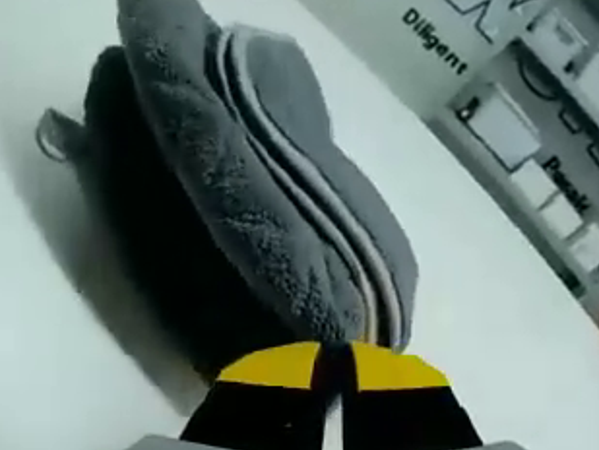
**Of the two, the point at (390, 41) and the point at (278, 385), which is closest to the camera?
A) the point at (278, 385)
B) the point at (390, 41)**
A) the point at (278, 385)

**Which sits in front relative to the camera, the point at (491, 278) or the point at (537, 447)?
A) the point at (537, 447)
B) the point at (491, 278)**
A) the point at (537, 447)

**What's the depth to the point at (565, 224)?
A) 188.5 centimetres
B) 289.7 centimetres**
A) 188.5 centimetres

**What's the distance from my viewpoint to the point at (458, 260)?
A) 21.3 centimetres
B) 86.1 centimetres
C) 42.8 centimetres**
C) 42.8 centimetres

